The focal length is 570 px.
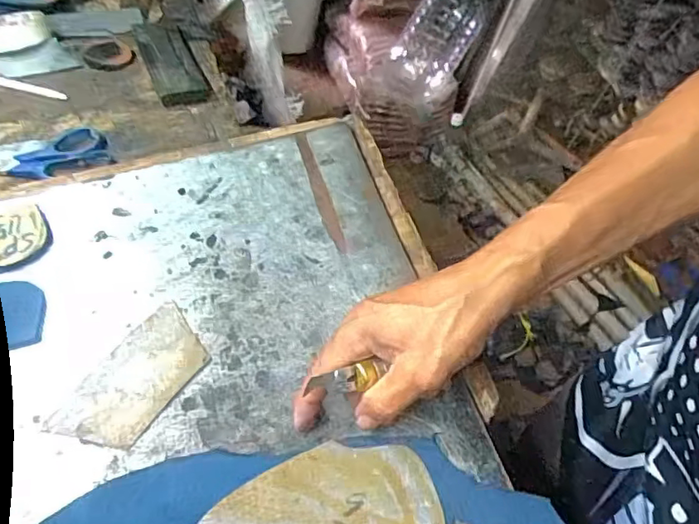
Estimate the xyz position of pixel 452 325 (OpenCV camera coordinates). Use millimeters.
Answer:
(58, 36, 319)

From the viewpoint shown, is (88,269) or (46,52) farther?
(46,52)

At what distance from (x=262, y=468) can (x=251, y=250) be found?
0.174 m

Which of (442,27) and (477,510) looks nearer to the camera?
(477,510)

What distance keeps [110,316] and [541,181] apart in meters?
1.526

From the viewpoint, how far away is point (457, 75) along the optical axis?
5.744 ft

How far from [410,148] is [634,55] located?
2.166 ft

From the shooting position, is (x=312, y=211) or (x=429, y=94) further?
(x=429, y=94)

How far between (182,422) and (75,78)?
0.448 metres

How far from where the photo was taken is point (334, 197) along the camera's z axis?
0.494m

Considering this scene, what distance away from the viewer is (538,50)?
67.53 inches

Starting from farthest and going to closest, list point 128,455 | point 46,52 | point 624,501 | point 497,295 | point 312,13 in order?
1. point 312,13
2. point 46,52
3. point 624,501
4. point 128,455
5. point 497,295

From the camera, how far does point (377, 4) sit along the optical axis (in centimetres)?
185.0

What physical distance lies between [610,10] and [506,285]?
58.81 inches

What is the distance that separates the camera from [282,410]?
15.16 inches

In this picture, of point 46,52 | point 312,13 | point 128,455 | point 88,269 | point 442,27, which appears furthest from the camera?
point 312,13

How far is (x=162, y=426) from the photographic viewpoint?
0.375m

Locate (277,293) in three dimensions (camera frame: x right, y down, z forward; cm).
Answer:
(-5.6, 2.4, 43.8)

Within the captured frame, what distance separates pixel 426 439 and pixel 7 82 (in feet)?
1.919

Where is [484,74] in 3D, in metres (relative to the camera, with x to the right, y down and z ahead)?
(0.417, -0.580, 1.753)

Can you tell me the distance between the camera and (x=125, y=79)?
0.641 meters

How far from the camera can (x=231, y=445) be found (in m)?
0.370

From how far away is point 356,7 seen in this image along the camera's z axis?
1.930 meters
